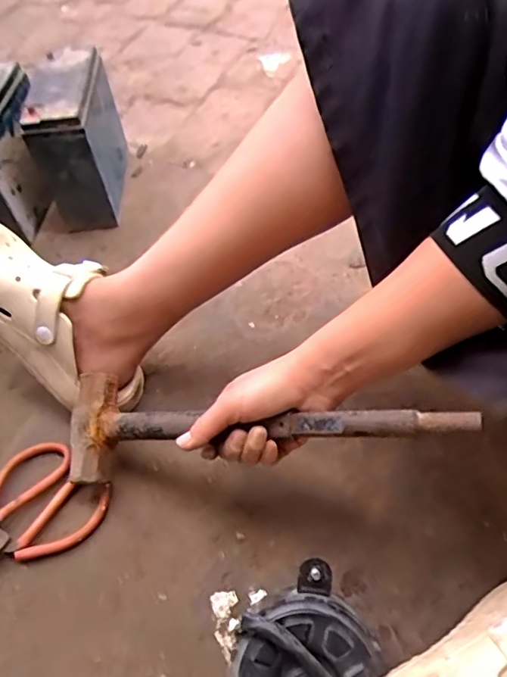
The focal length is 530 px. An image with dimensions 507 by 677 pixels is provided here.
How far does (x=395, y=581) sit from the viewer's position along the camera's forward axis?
0.456 metres

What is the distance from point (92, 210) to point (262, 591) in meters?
0.550

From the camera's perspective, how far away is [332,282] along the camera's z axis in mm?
660

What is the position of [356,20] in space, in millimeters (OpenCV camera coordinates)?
(70, -218, 362)

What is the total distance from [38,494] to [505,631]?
413 millimetres

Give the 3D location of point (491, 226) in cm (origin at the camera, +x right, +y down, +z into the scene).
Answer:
(15.3, -7.2, 34.0)

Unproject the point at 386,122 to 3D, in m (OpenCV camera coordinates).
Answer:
(0.092, -0.150, 0.368)

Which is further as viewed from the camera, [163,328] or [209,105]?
[209,105]

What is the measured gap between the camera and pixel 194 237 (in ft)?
1.525

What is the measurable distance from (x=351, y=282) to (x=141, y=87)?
23.47 inches

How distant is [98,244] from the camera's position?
735 millimetres

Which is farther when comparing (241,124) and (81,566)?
(241,124)

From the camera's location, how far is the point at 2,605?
1.551ft

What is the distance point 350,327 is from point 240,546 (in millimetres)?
232

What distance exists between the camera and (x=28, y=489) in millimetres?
519

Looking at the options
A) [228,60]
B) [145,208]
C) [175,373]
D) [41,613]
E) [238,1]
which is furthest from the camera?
[238,1]

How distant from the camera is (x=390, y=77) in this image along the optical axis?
35.9cm

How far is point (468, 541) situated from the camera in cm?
47.2

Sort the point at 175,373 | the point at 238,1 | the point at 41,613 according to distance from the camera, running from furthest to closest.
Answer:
the point at 238,1
the point at 175,373
the point at 41,613

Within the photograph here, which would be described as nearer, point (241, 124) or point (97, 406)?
point (97, 406)

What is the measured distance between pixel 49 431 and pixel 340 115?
0.425 m

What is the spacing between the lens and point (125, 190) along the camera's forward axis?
2.572 feet

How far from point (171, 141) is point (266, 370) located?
579mm
